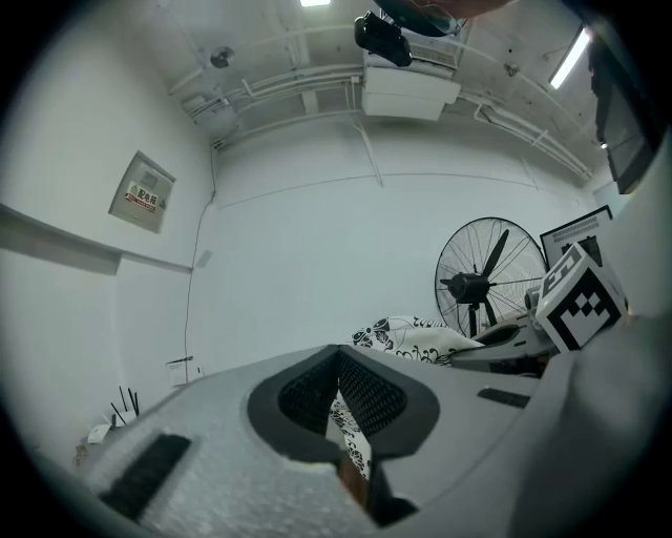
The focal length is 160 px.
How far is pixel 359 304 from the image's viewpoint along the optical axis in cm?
116.1

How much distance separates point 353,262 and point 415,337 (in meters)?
1.030

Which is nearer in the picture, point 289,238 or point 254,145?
point 289,238

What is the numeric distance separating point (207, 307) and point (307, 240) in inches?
45.56

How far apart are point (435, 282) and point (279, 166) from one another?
184.8 cm

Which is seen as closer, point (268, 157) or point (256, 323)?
point (256, 323)

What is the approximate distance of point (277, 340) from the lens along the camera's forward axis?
3.767 feet

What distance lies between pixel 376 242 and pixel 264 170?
4.621 feet

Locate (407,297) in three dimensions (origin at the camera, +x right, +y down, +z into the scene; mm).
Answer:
(545, 223, 1140)

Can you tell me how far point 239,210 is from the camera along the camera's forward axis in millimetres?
1408

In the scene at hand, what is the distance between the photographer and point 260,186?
1.434 m

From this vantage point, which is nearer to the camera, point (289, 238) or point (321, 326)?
point (321, 326)

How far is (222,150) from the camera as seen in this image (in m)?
1.545

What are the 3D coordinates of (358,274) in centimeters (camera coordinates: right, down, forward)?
(16.9, 4.6, 120.3)

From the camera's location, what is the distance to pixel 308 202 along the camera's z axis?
1.355 meters

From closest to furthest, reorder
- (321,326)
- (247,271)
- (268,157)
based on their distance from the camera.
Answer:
(321,326)
(247,271)
(268,157)

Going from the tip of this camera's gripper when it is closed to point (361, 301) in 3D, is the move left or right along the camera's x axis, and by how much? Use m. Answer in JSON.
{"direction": "right", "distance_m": 0.181}

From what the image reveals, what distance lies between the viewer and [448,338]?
0.175 meters

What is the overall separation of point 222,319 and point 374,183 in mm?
1865

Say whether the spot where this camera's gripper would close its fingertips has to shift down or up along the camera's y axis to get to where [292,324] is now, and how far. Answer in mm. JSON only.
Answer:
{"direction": "down", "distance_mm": 377}

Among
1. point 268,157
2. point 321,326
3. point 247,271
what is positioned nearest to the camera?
point 321,326

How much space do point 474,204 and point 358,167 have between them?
1226 mm

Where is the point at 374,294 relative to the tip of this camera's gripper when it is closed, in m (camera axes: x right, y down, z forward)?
(0.276, 0.143, 1.056)

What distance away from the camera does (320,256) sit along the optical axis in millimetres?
1253

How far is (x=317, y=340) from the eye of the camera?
1.130 meters

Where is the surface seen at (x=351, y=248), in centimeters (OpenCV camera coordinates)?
(11.7, -16.1, 124.7)

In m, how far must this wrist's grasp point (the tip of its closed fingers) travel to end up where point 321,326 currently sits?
1.114
